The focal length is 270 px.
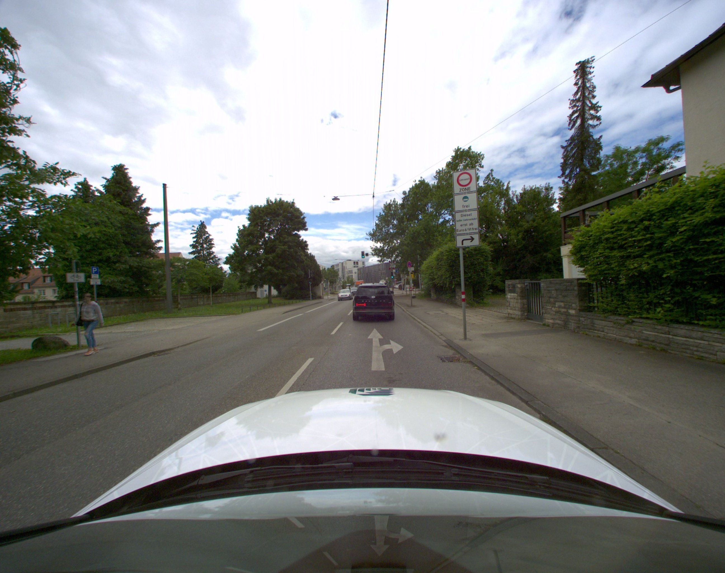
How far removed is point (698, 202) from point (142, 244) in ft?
93.5

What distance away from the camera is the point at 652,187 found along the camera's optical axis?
4920 millimetres

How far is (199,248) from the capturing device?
3317 cm

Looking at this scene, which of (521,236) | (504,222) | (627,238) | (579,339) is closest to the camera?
(627,238)

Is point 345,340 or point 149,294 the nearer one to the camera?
point 345,340

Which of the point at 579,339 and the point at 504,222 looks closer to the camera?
the point at 579,339

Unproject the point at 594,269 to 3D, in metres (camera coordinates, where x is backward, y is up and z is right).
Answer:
(-6.17, 0.35, 5.17)

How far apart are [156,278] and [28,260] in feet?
55.2

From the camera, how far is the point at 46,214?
727cm

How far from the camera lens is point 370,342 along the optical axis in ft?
24.0

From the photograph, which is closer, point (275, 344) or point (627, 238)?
point (627, 238)

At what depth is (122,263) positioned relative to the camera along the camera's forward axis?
68.0ft

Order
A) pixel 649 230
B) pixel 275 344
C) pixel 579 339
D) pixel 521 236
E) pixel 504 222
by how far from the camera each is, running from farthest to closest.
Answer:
pixel 504 222 > pixel 521 236 > pixel 275 344 > pixel 579 339 > pixel 649 230

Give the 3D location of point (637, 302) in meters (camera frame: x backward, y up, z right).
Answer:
(-5.59, -0.36, 5.55)

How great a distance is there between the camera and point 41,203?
6718 millimetres

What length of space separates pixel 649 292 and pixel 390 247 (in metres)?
25.5

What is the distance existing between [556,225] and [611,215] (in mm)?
15493

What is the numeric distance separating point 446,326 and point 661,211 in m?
5.92

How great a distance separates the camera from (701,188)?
4.03m

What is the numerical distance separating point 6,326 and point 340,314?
15771 mm

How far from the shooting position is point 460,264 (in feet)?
49.8

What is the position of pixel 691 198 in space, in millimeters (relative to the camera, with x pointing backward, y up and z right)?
(-4195, 1321, 5003)

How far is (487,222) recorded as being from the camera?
21.1 m
